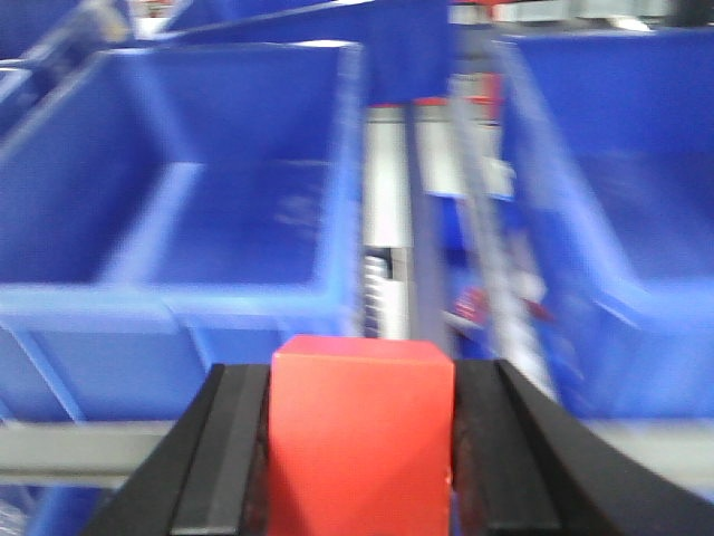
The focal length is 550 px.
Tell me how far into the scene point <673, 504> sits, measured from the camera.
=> Maybe 6.5 cm.
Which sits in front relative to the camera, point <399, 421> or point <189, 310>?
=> Should be point <399, 421>.
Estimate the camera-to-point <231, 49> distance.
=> Depth: 75.6 cm.
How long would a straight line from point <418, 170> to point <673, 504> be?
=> Best guess: 76.8 cm.
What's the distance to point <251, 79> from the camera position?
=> It's 75.0 cm away.
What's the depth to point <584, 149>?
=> It's 77.0 cm away.
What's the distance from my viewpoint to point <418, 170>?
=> Its depth is about 81.7 cm.
